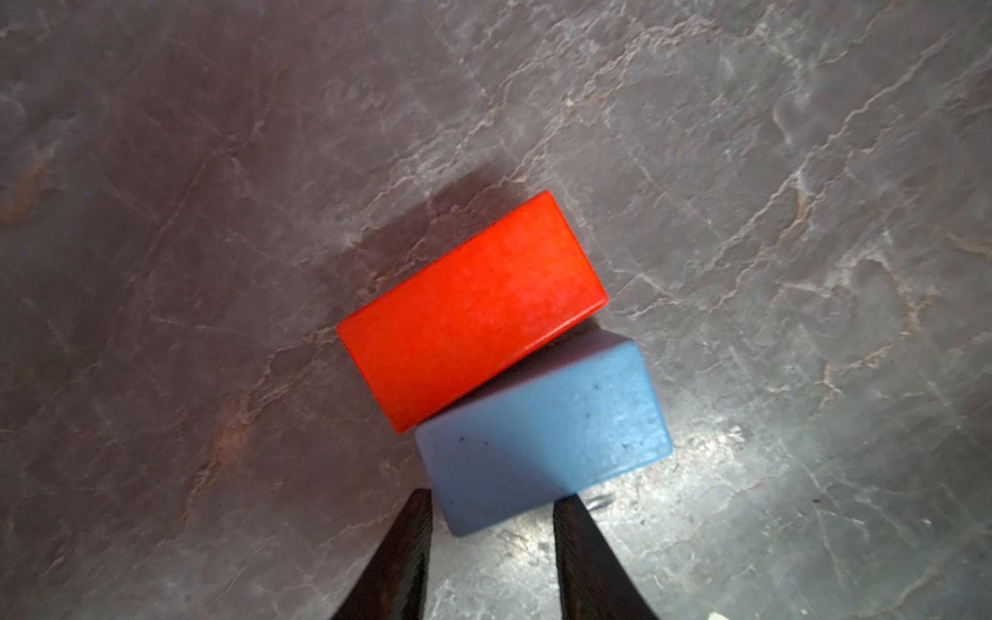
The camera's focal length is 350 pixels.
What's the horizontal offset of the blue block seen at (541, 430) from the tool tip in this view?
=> 11 mm to the right.
